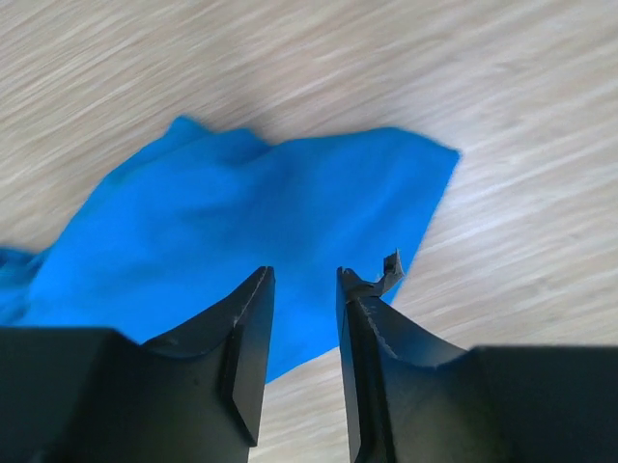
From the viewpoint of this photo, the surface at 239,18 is 23.4 centimeters away.
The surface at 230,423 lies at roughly 7.5 centimeters from the camera.
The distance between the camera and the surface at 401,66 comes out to 23.2 centimeters.
